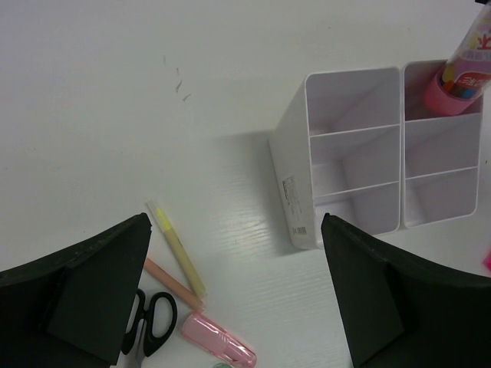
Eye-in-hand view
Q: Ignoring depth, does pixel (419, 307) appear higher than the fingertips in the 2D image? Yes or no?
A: no
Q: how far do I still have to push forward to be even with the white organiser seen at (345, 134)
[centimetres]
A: 12.7 centimetres
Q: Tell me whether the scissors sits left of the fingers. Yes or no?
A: yes
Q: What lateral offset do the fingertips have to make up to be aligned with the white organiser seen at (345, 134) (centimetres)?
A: right: 9.6 centimetres
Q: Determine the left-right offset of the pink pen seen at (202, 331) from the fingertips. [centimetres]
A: left: 4.0 centimetres
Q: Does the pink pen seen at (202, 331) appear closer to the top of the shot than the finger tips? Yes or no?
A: no
